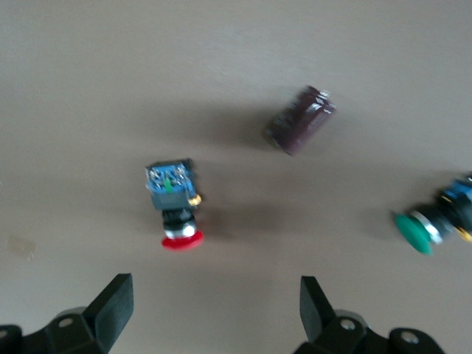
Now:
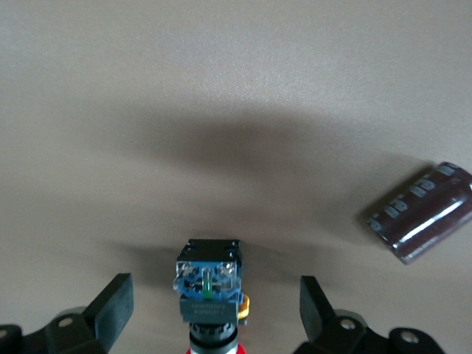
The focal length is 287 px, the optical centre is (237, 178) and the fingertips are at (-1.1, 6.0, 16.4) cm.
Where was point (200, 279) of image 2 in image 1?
[162, 179]
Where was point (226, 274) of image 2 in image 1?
[178, 174]
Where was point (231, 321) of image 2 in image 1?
[185, 206]
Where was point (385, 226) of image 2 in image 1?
[274, 131]
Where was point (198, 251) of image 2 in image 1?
[159, 163]
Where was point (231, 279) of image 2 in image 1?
[182, 177]
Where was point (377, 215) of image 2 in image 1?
[270, 126]
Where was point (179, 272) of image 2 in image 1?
[148, 176]
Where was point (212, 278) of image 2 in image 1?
[169, 178]
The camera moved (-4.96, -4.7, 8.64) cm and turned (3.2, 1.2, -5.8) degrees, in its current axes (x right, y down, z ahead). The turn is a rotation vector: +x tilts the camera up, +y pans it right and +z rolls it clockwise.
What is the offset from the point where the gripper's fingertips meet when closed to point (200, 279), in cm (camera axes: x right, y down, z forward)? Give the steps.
In image 1: (162, 179)
Lens distortion: small
Corrected for the turn = (162, 179) rotated by (-3.2, -1.2, 5.8) degrees = (155, 187)
Disparity in y = 187 − 279 = -92 px
Pixels from centre = 187 − 178 = 9 px
Depth = (focal length × move down − pixels from centre × move ahead) / disparity = (287 × (-4.7) − 9 × 8.64) / (-92) = (-1348.9 − 77.76) / (-92) = -1426.66 / (-92) = 15.5 cm
Right of the camera = (x − centre x) × depth / focal length = (200 − 237) × 15.5 / 287 = -2.0 cm
Down from the camera = (y − centre y) × depth / focal length = (279 − 178) × 15.5 / 287 = 5.5 cm
From the fingertips = (right, down, depth) − fingertips = (-2.0, 5.5, 15.5) − (-1.1, 6.0, 16.4) = (-0.9, -0.5, -0.9) cm
If I closed now, would that point be between the fingertips? yes
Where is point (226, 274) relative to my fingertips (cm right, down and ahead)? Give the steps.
In image 1: (178, 174)
Lens distortion: small
Corrected for the turn = (178, 174) rotated by (-3.2, -1.2, 5.8) degrees = (172, 184)
Disparity in y = 184 − 274 = -90 px
Pixels from centre = 184 − 178 = 6 px
Depth = (focal length × move down − pixels from centre × move ahead) / disparity = (287 × (-4.7) − 6 × 8.64) / (-90) = (-1348.9 − 51.84) / (-90) = -1400.74 / (-90) = 15.6 cm
Right of the camera = (x − centre x) × depth / focal length = (226 − 237) × 15.6 / 287 = -0.6 cm
Down from the camera = (y − centre y) × depth / focal length = (274 − 178) × 15.6 / 287 = 5.2 cm
From the fingertips = (right, down, depth) − fingertips = (-0.6, 5.2, 15.6) − (-1.1, 6.0, 16.4) = (0.5, -0.8, -0.8) cm
If I closed now, would that point be between the fingertips? yes
